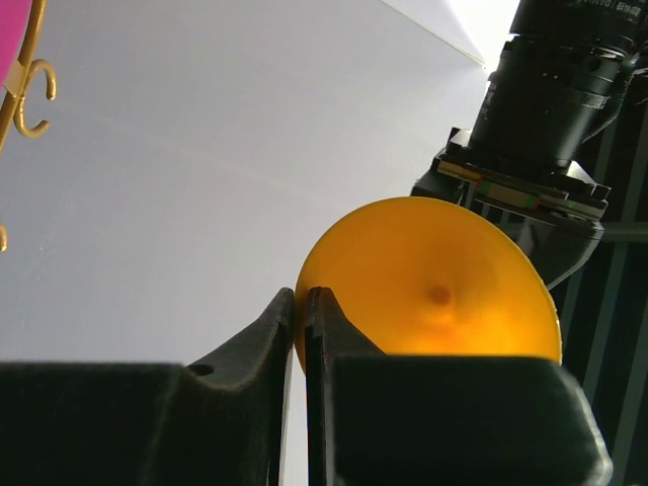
Report the depth value at the surface at (461, 44).
799 millimeters
Give me the range from the camera to the surface at (320, 288).
133 millimeters
Where along the depth axis is the surface at (510, 317), counting from the camera?
147 millimeters
What's the z-distance of the surface at (569, 225) from the camera?
191 millimeters
checking depth order, the surface at (423, 206) or the surface at (120, 203) nearer the camera?
The surface at (423, 206)
